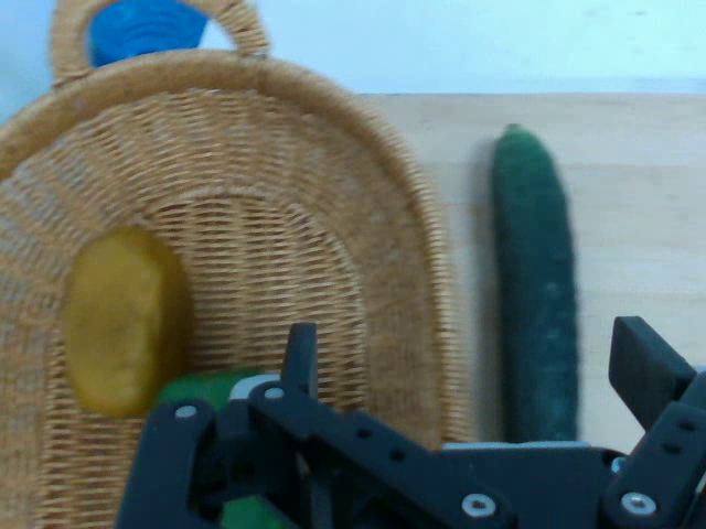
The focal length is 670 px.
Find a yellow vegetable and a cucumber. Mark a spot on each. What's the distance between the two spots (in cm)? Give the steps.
Yellow vegetable: at (128, 311), depth ≈ 30.6 cm
Cucumber: at (531, 215), depth ≈ 32.0 cm
Difference in the image plane ≈ 19.3 cm
Depth difference = 32.0 − 30.6 = 1.4 cm
Total distance = √(difference in the image plane² + depth difference²) = √(19.3² + 1.4²) = 19.4 cm
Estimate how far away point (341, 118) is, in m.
0.328
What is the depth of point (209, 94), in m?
0.356
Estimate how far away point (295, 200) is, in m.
0.369
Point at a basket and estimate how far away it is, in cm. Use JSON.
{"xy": [292, 203], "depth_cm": 36.9}
